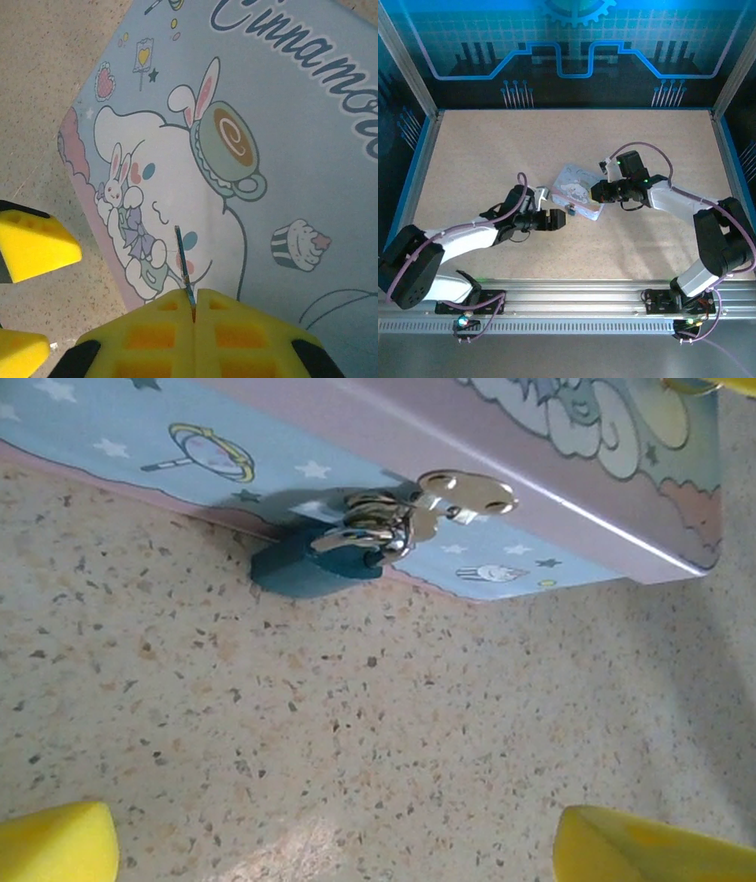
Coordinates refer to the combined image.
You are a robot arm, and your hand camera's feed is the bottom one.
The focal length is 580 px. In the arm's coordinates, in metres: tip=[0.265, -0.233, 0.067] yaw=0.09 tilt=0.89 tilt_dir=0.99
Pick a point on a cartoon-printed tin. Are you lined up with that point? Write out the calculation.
Cartoon-printed tin: pixel (296, 383)
Spot straight below the gripper: (190, 798)
Error right in the image ≈ -0.019 m (measured parallel to the ground, though from here the point appears right of the landing spot)
Error up in the image ≈ 0.064 m
Image right, in the arm's axes = (cos(yaw), sin(yaw)) = (cos(0.09), sin(0.09)) = (0.996, 0.090)
Image up, in the arm's axes = (-sin(yaw), cos(yaw)) = (-0.090, 0.996)
Move = error right · image right + error up · image up = -0.019 · (0.996, 0.090) + 0.064 · (-0.090, 0.996) = (-0.025, 0.062) m
New position = tip + move = (0.265, -0.233) + (-0.025, 0.062) = (0.240, -0.171) m
Length of the move = √((-0.025)² + 0.062²) = 0.067 m
Lined up (within 0.02 m)? 0.067 ≥ 0.02, so no
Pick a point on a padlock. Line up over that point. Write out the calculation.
Padlock: pixel (314, 567)
Spot straight below the gripper: (190, 798)
Error right in the image ≈ 0.016 m
Error up in the image ≈ 0.053 m
Image right, in the arm's axes = (cos(yaw), sin(yaw)) = (cos(0.09), sin(0.09)) = (0.996, 0.090)
Image up, in the arm's axes = (-sin(yaw), cos(yaw)) = (-0.090, 0.996)
Move = error right · image right + error up · image up = 0.016 · (0.996, 0.090) + 0.053 · (-0.090, 0.996) = (0.011, 0.054) m
New position = tip + move = (0.265, -0.233) + (0.011, 0.054) = (0.276, -0.179) m
Length of the move = √(0.011² + 0.054²) = 0.055 m
Already lined up (within 0.02 m)? 0.055 ≥ 0.02, so no
